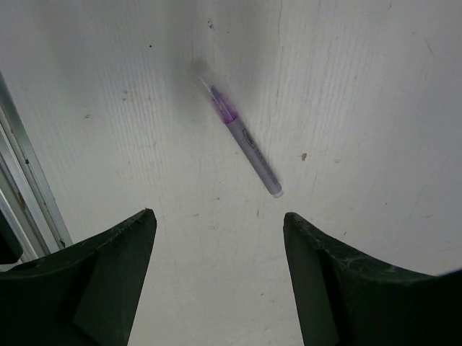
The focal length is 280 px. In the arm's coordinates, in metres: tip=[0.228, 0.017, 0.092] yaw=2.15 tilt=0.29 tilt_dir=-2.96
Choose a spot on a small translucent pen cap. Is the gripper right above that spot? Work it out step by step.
Small translucent pen cap: at (203, 77)
Going straight down, the gripper lands at: (207, 136)
Gap right in the picture ≈ -0.001 m
Gap up in the picture ≈ 0.045 m
Picture right, in the arm's axes = (cos(yaw), sin(yaw)) = (cos(2.15), sin(2.15)) = (-0.547, 0.837)
Picture up, in the arm's axes = (-sin(yaw), cos(yaw)) = (-0.837, -0.547)
Move = gap right · picture right + gap up · picture up = -0.001 · (-0.547, 0.837) + 0.045 · (-0.837, -0.547) = (-0.037, -0.025) m
Target = tip + move = (0.228, 0.017) + (-0.037, -0.025) = (0.191, -0.008) m
Length of the move = √((-0.037)² + (-0.025)²) = 0.045 m
Lined up (within 0.02 m)? 0.045 ≥ 0.02, so no
